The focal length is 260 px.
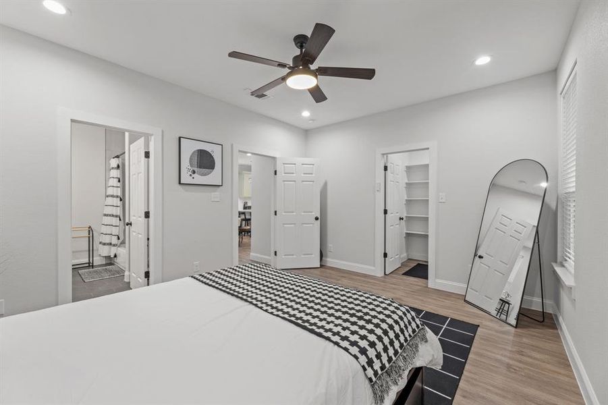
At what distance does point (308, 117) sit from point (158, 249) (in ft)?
10.1

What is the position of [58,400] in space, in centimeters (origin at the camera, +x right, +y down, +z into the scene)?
(-77, 62, 82)

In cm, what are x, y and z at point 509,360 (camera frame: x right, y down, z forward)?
(164, 126, 210)

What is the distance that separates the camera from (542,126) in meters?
3.04

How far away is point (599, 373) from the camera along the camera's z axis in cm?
145

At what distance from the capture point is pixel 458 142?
3.61 meters

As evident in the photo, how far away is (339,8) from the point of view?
2.03 meters

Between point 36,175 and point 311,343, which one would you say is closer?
point 311,343

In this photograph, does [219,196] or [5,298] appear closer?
[5,298]

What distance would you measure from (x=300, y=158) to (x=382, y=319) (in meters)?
3.85

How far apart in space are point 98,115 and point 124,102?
325 millimetres

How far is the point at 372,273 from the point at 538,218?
2.39 meters

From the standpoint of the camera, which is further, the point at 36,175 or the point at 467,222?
the point at 467,222

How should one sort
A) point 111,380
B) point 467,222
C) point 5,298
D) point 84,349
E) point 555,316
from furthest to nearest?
point 467,222 → point 555,316 → point 5,298 → point 84,349 → point 111,380

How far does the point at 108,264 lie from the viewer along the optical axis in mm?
4965

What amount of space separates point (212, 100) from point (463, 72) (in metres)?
3.23

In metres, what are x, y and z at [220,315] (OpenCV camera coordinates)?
(-0.44, 0.60, 1.39)

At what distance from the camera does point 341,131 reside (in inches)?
192

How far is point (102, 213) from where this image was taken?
5.19m

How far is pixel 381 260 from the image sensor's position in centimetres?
442

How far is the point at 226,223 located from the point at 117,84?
6.93 ft

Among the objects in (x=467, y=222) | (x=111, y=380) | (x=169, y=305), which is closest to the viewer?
(x=111, y=380)

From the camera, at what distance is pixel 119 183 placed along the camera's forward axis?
4.83 meters
